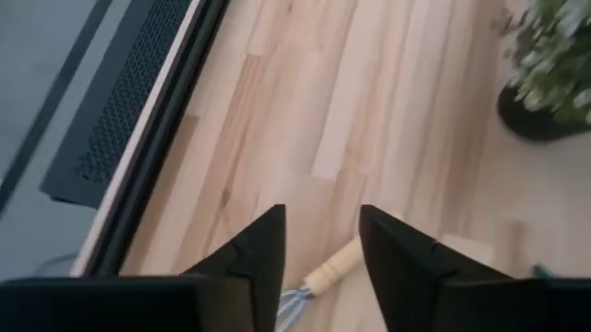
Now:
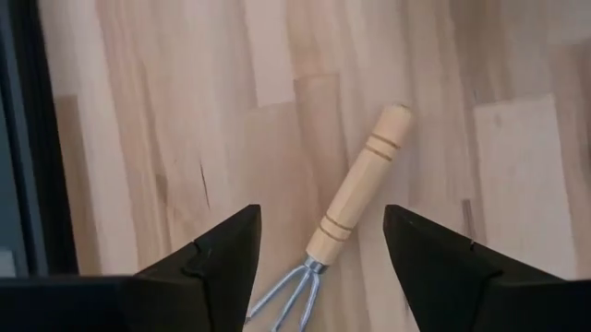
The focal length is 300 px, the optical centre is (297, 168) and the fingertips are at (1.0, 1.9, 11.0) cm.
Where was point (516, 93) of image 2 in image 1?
[472, 236]
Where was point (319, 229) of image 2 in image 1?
[319, 268]
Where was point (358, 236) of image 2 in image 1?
[341, 286]
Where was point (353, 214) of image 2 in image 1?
[345, 268]
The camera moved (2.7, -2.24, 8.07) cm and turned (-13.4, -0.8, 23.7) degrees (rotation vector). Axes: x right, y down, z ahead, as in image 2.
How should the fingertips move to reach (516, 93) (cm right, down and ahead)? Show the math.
Same point in image 1: (472, 236)
Lens distortion: small
Corrected for the turn = (472, 236) rotated by (13.4, 0.8, -23.7) degrees = (476, 90)
Disparity in x = 476 - 516 = -40 px
Pixels from centre = 476 - 297 = 179 px
Depth = (focal length × move right - pixels from centre × move ahead) / disparity = (300 × 2.7 - 179 × 8.07) / (-40) = (810 - 1444.53) / (-40) = -634.53 / (-40) = 15.9 cm
Right of the camera ≈ 11.8 cm
Down from the camera ≈ -4.0 cm
From the fingertips = (right, down, depth) - fingertips = (11.8, -4.0, 15.9) - (1.0, 1.9, 11.0) = (10.8, -5.9, 4.9) cm
Between the fingers? no
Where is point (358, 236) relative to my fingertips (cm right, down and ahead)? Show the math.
Same point in image 1: (341, 286)
Lens distortion: small
Corrected for the turn = (341, 286) rotated by (13.4, 0.8, -23.7) degrees = (370, 186)
Disparity in y = 186 - 236 = -50 px
Pixels from centre = 186 - 168 = 18 px
Depth = (focal length × move down - pixels from centre × move ahead) / disparity = (300 × (-2.24) - 18 × 8.07) / (-50) = (-672 - 145.26) / (-50) = -817.26 / (-50) = 16.3 cm
Right of the camera = (x - centre x) × depth / focal length = (358 - 297) × 16.3 / 300 = 3.3 cm
Down from the camera = (y - centre y) × depth / focal length = (236 - 168) × 16.3 / 300 = 3.7 cm
From the fingertips = (right, down, depth) - fingertips = (3.3, 3.7, 16.3) - (1.0, 1.9, 11.0) = (2.3, 1.8, 5.3) cm
Between the fingers? no
